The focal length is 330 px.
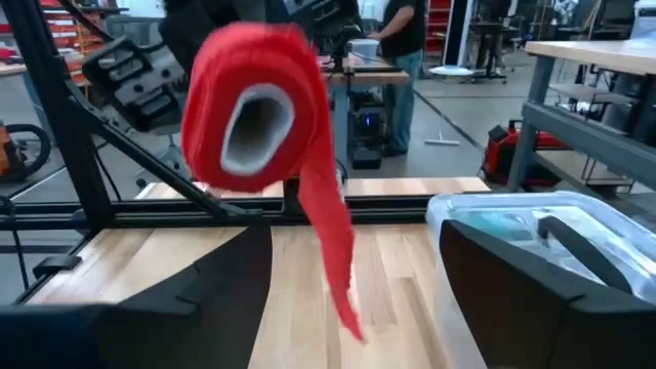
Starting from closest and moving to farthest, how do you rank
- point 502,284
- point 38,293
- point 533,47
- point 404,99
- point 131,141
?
point 502,284
point 38,293
point 131,141
point 533,47
point 404,99

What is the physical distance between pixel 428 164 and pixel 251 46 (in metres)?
2.888

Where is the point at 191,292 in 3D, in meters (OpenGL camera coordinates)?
(-0.025, -0.020, -0.061)

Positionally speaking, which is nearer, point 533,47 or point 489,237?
point 489,237

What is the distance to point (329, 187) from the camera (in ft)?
0.350

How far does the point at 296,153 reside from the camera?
9.4cm

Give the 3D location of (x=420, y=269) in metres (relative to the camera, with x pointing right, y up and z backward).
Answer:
(0.141, -0.131, -0.495)

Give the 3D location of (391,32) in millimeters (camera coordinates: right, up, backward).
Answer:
(477, 1115, -2449)

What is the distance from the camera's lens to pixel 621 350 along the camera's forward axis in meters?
0.048

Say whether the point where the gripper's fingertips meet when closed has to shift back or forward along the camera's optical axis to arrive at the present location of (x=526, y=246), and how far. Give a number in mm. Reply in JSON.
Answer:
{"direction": "forward", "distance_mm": 214}

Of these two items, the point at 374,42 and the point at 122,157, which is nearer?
the point at 374,42

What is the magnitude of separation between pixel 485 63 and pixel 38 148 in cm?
594.3

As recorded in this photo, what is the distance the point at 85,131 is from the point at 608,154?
1.651 m

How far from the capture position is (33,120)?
3088mm

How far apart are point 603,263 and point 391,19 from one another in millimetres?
2557

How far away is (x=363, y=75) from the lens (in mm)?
2008

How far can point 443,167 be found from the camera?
2.773m

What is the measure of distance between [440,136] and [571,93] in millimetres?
1884

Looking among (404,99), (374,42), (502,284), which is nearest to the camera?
(502,284)

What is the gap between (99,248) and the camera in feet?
1.799

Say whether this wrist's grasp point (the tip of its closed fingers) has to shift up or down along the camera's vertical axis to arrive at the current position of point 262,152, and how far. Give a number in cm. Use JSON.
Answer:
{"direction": "up", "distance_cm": 2.7}

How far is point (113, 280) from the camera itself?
481 mm

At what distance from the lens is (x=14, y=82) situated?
309.1 cm

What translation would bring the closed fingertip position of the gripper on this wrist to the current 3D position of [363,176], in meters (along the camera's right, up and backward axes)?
(0.276, 0.059, -2.498)

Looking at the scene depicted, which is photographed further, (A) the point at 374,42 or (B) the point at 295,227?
(A) the point at 374,42

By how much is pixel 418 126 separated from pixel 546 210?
3.581m

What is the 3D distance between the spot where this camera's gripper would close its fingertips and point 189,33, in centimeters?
16.5
